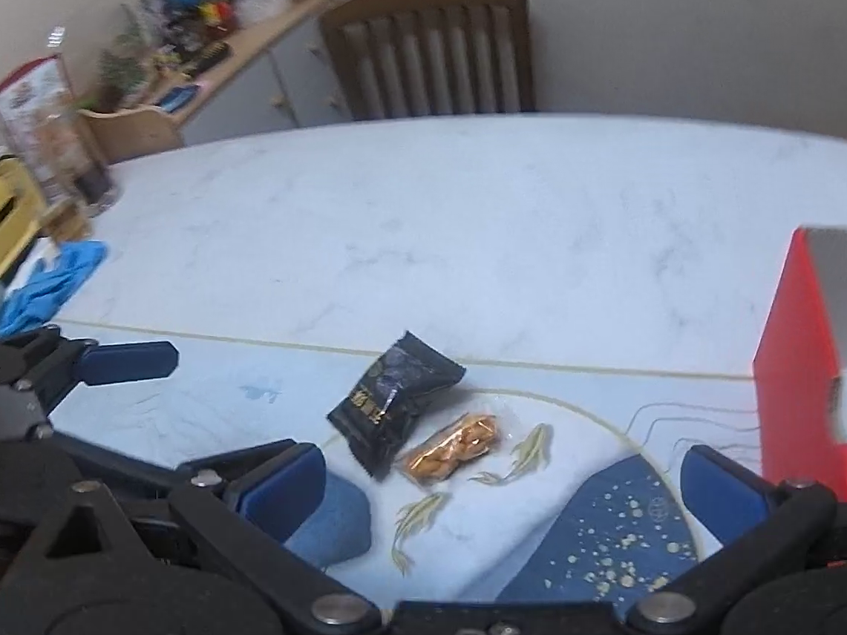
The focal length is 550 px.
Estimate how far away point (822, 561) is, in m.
0.076
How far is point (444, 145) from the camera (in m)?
0.510
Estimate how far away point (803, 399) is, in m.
0.206
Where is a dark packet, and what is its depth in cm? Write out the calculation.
Pixel: (396, 391)
Edges: (351, 451), (432, 349)
Span in the image = √((432 - 351)² + (451 - 349)²) = 130 px
Physical span ≈ 7.5 cm
Distance = focal length × physical span / span in the image = 550 × 7.5 / 130 = 31.7 cm
